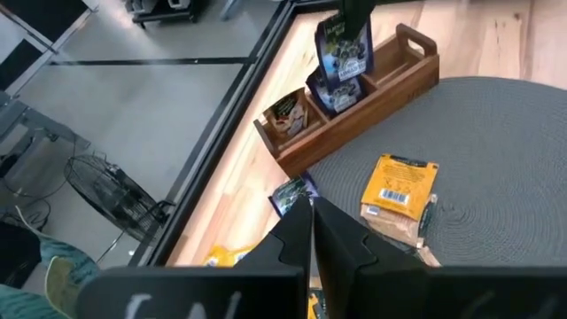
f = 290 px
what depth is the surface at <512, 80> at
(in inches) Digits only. 13.7
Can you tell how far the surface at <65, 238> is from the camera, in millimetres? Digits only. 1809
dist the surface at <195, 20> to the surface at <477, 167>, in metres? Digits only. 2.995
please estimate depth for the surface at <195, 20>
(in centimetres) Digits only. 274.9
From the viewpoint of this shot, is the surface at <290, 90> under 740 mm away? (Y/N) Y.
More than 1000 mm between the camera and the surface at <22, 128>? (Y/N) Y.
